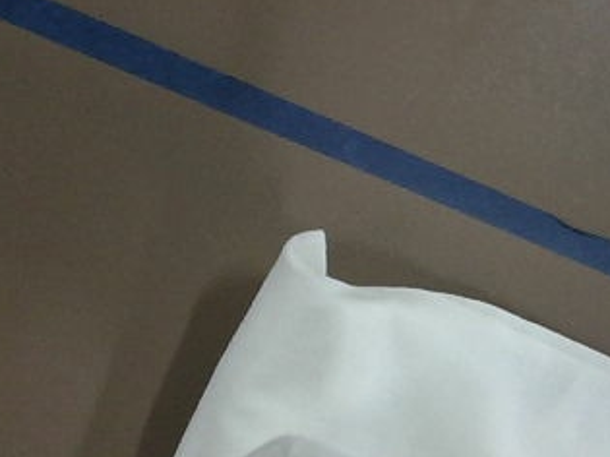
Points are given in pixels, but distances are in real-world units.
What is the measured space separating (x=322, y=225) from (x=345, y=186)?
1.3 centimetres

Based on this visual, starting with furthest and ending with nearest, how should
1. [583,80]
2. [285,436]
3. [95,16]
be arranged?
[583,80] > [95,16] > [285,436]

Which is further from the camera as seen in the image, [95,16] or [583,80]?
[583,80]

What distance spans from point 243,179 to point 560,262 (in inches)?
3.76

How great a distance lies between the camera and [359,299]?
0.228 m

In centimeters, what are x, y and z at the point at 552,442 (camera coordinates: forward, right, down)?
(24.4, 6.7, 5.7)

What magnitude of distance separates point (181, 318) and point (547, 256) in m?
0.106

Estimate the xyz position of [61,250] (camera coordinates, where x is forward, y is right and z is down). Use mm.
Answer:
(233, -62, 6)

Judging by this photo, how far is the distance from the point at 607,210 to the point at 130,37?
0.478ft

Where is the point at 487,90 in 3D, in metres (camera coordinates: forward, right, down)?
(0.260, 0.053, -0.040)

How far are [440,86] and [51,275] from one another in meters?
0.119

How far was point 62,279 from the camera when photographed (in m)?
0.233

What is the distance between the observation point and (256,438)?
222 millimetres

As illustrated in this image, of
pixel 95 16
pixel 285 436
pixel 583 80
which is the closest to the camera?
pixel 285 436

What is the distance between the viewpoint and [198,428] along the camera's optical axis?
224 mm

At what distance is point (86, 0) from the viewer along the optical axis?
9.41 inches

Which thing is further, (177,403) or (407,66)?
(407,66)

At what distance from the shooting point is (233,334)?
0.785ft

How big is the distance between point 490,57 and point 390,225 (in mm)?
59

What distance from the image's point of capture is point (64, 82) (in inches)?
9.30

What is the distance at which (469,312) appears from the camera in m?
0.240

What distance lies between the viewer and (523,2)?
26.4cm

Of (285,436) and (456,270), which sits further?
(456,270)
